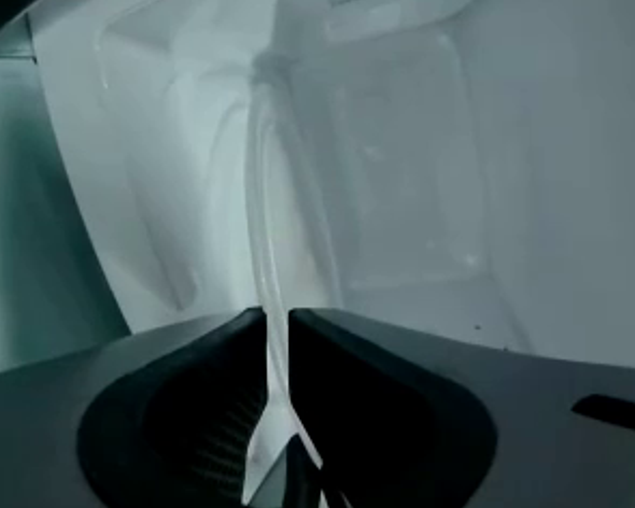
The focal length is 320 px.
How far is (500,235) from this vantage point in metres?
0.322

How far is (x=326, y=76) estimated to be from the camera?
0.294 meters

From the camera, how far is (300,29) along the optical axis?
0.721ft

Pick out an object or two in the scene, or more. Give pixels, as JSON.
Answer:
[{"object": "turntable plate", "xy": [267, 229]}]

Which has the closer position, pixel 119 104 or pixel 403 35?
pixel 119 104

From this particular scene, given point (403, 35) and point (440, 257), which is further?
point (440, 257)

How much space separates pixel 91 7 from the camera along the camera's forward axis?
62 millimetres

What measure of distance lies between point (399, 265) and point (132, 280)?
1.052ft

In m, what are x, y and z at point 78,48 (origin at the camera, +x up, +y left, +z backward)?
(0.059, 0.073, -0.069)

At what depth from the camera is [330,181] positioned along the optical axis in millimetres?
353

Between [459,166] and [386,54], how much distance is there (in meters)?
0.135

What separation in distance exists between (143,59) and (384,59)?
25.6 cm

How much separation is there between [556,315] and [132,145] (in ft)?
1.018

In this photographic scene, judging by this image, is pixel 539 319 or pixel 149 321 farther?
pixel 539 319

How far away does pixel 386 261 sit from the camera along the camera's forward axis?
1.275 ft

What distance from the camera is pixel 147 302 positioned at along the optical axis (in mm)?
118

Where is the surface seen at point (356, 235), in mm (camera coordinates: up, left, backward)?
(20, -44, -380)

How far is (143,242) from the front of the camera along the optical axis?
0.333 feet
